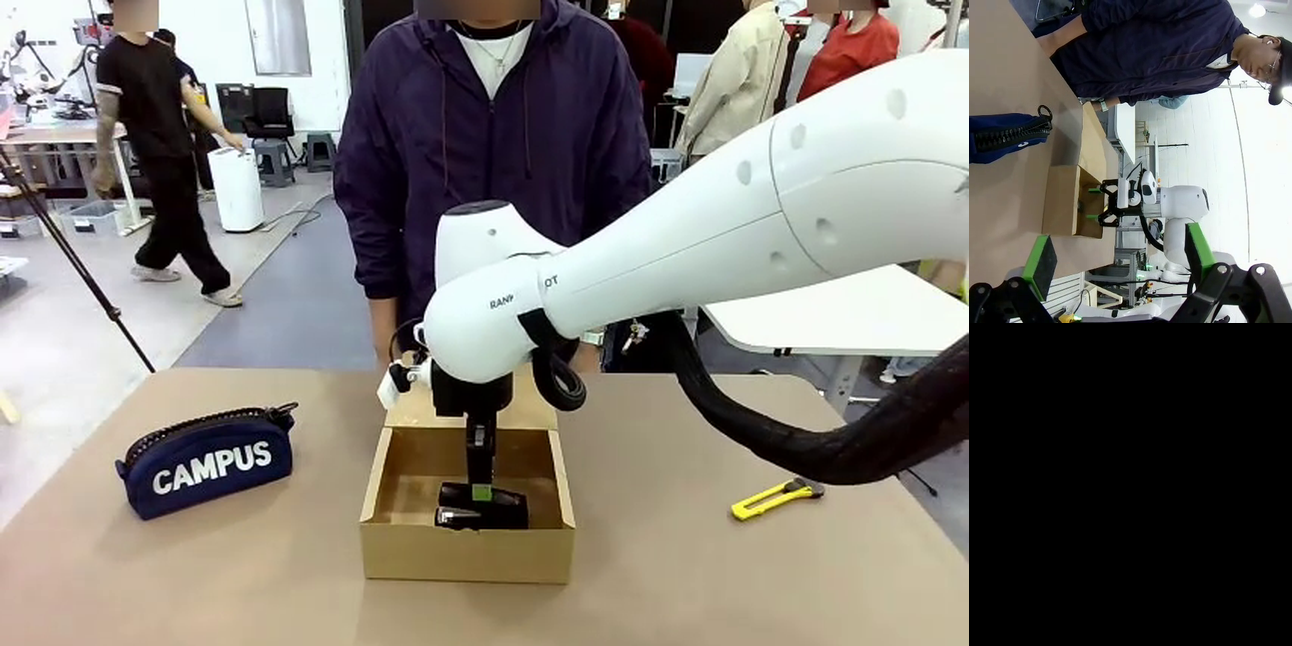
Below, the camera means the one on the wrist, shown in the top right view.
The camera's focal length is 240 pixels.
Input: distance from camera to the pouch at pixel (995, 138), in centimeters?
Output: 31.0 cm.
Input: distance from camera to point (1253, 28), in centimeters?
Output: 421.7 cm.
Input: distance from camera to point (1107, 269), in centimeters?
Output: 284.6 cm.
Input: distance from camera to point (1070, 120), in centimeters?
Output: 75.8 cm.
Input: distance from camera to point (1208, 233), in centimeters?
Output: 403.9 cm.
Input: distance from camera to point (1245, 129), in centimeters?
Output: 439.2 cm.
